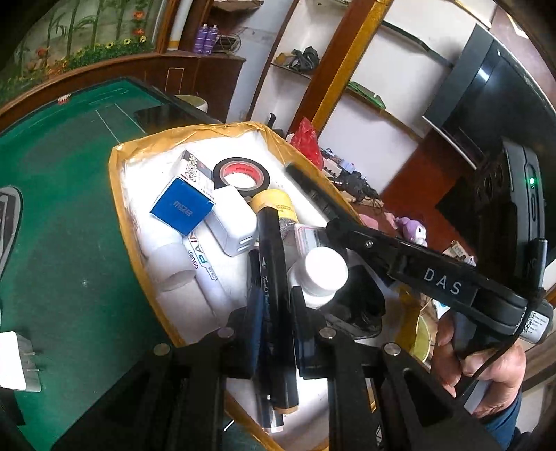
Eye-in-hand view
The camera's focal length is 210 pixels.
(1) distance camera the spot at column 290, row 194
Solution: Somewhere near 21.4 cm.
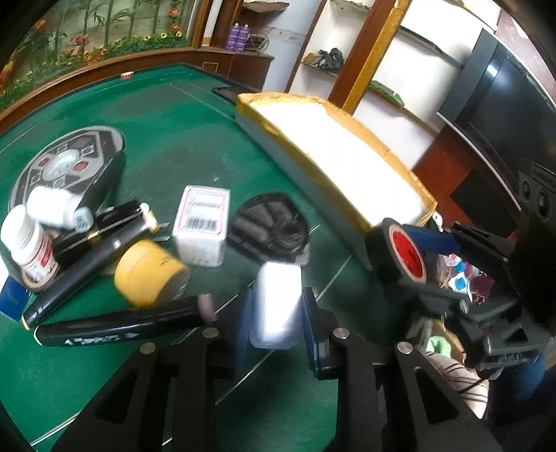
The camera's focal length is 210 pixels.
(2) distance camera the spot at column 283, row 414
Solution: Somewhere near 9.6 cm.
